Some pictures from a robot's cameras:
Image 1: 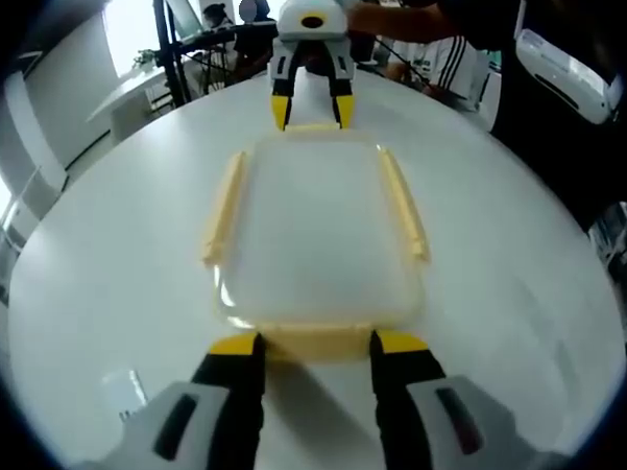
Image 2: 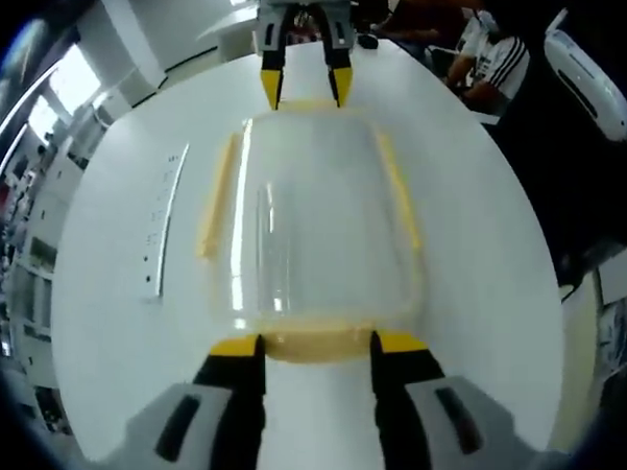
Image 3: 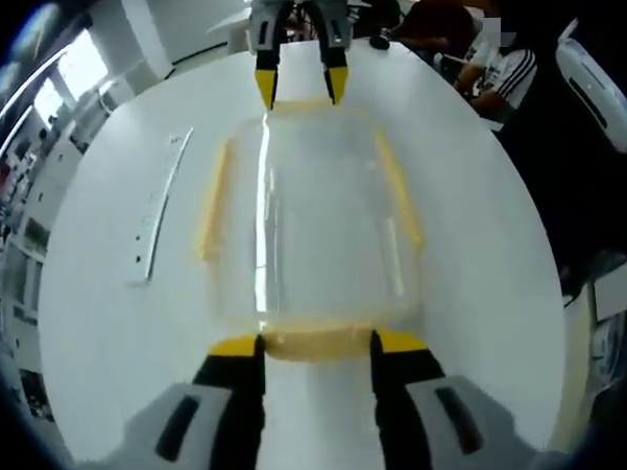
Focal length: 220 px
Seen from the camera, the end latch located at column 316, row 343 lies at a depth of 10.8 centimeters.
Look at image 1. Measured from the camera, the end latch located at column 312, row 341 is 12.3 centimeters away.
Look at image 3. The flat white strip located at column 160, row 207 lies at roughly 26.2 centimeters from the camera.
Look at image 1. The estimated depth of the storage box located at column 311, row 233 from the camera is 16.7 centimeters.
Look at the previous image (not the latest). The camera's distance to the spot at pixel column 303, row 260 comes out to 19.6 centimeters.
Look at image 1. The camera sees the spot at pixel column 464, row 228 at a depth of 16.7 centimeters.
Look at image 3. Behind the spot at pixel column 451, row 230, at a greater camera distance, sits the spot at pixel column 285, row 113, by 10.4 centimeters.
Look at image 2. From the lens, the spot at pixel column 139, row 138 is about 42.5 centimeters away.
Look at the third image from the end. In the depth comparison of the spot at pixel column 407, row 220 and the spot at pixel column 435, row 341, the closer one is the spot at pixel column 435, row 341.
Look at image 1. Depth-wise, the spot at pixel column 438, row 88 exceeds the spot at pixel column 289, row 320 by 46.7 centimeters.
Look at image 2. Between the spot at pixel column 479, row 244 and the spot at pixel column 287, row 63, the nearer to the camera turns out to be the spot at pixel column 479, row 244.
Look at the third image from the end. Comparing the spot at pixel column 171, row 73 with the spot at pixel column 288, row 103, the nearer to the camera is the spot at pixel column 288, row 103.
